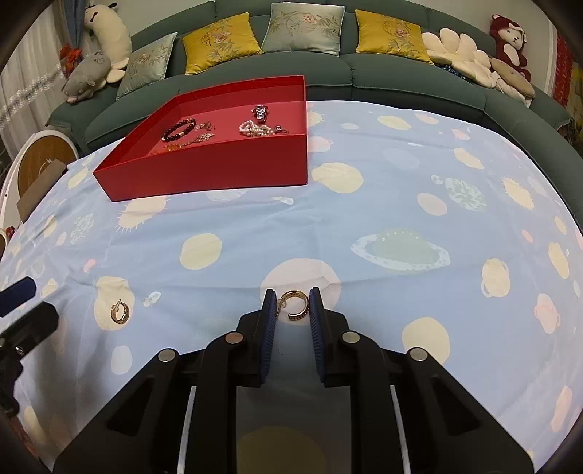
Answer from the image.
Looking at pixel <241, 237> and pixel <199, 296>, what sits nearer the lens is pixel <199, 296>.
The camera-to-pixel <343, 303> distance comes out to 12.5 centimeters.
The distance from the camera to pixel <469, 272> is 12.5 centimeters.
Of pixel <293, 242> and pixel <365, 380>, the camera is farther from pixel <293, 242>.
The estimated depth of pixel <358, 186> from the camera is 18.5 centimeters.
